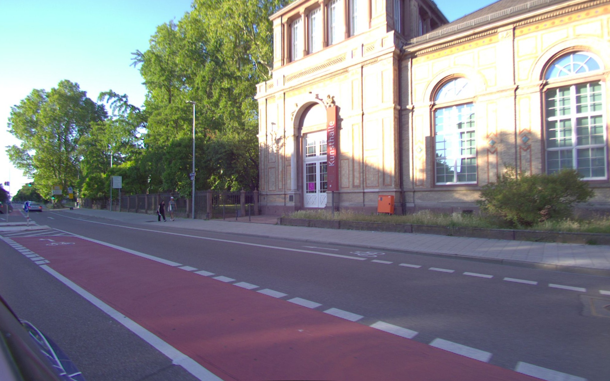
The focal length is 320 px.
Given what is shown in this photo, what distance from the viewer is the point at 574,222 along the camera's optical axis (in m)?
9.57

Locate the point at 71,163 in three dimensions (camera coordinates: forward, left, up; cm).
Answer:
(7227, 5202, 582)

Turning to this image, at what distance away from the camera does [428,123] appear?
17.7 metres

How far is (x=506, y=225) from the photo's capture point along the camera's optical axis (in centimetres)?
1159

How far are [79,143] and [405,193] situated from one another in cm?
8171

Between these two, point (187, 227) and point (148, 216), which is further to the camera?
point (148, 216)

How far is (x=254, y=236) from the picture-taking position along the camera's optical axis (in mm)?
13446

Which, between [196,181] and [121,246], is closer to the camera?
[121,246]

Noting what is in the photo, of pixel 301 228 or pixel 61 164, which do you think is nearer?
pixel 301 228

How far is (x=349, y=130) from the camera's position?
66.2 feet

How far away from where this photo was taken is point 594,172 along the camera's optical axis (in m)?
35.6

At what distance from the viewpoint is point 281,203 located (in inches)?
953

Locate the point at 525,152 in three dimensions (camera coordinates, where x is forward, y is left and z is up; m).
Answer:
(14.89, -10.58, 1.67)

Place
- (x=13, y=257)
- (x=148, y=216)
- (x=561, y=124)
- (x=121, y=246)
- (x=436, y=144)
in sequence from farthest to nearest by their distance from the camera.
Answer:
(x=148, y=216)
(x=436, y=144)
(x=561, y=124)
(x=121, y=246)
(x=13, y=257)

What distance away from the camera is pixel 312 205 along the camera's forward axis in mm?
22651

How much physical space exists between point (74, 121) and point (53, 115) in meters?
4.12

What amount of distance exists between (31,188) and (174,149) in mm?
67933

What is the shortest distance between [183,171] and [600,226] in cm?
2404

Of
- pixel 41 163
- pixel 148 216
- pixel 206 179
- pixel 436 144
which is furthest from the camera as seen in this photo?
pixel 41 163

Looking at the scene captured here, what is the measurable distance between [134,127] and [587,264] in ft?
123

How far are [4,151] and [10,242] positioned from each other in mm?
77084

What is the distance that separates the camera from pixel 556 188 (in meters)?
10.3

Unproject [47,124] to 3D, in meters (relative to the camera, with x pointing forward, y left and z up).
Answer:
(67.59, 53.92, 13.38)
